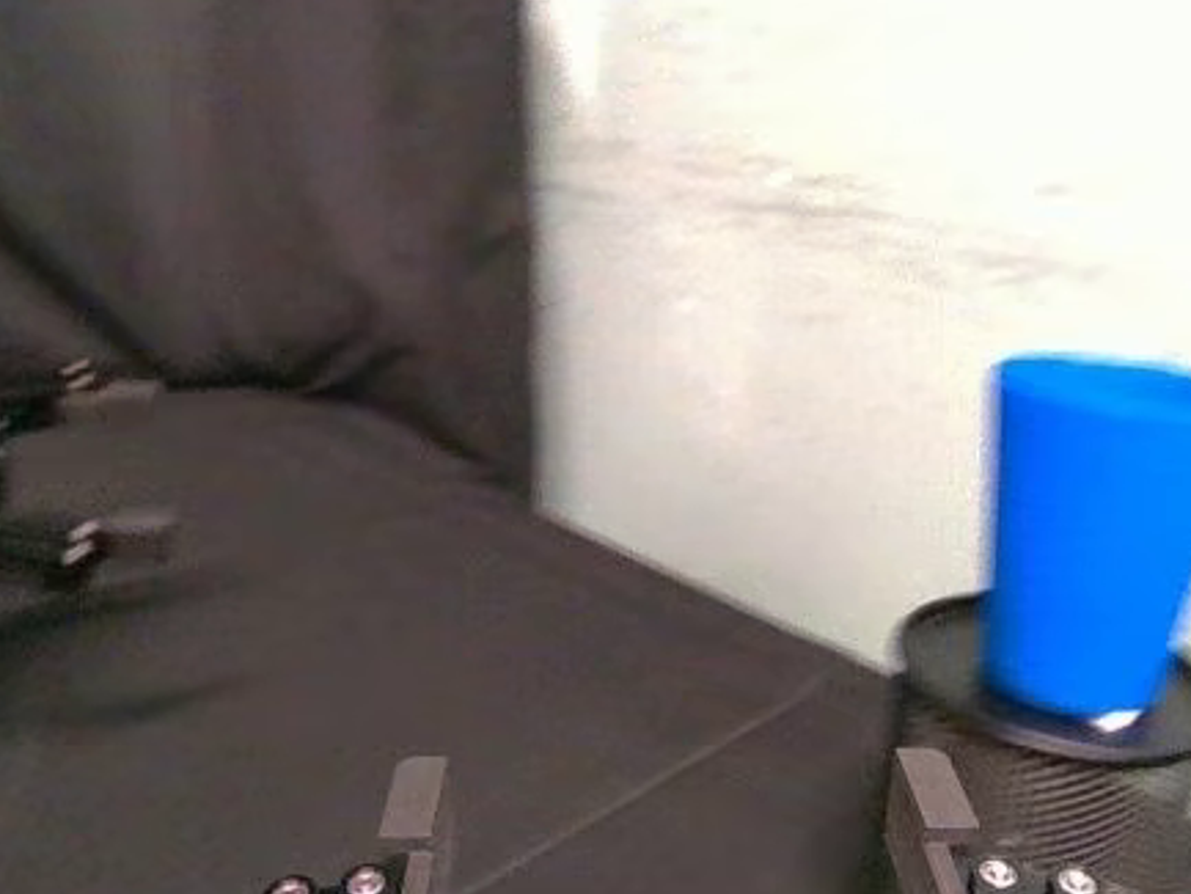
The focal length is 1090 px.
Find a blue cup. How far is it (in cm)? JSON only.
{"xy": [1118, 452], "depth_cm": 24.5}
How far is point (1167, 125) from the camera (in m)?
0.60
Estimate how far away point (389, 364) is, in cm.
84.2
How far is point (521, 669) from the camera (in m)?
0.47
